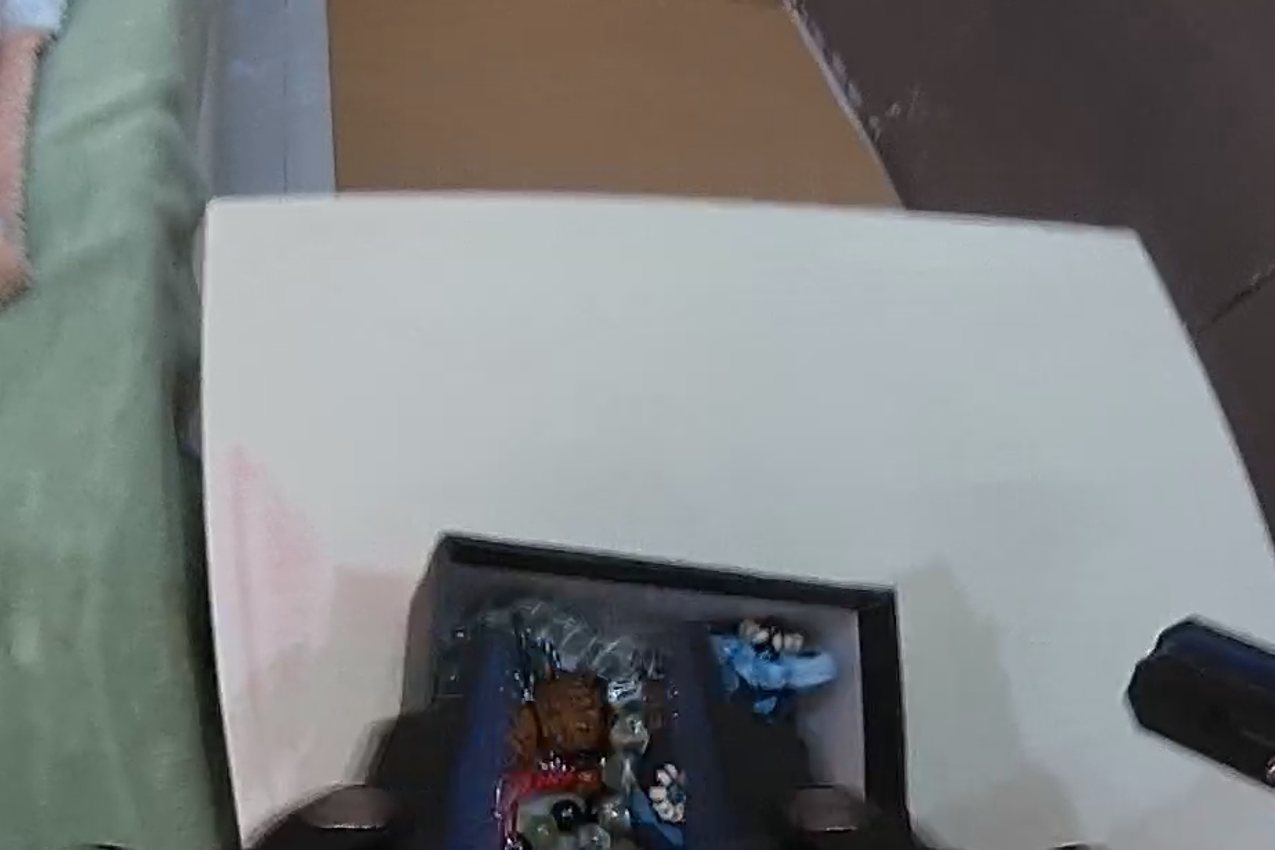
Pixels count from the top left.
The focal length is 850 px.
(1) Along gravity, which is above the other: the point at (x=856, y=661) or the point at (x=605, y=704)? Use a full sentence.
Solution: Of the point at (x=856, y=661) and the point at (x=605, y=704), the point at (x=856, y=661) is higher.
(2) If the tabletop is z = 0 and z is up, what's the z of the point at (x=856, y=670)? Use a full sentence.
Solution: Relative to the tabletop, the height of the point at (x=856, y=670) is 5 centimeters.
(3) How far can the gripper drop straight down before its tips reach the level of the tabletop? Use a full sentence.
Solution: The tool tip's height over the tabletop is 9 centimeters.
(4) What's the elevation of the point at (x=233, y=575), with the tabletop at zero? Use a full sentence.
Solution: The point at (x=233, y=575) is 0 centimeters above the tabletop.
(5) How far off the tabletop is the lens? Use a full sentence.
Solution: The camera is 21 centimeters above the tabletop.
